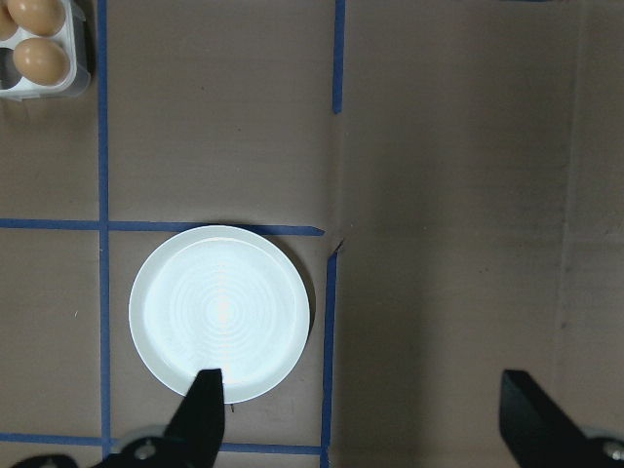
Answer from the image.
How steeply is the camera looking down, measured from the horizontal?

85°

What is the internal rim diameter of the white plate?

17 centimetres

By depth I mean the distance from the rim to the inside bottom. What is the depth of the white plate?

1 centimetre

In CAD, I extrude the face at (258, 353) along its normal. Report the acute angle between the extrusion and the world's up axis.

2°

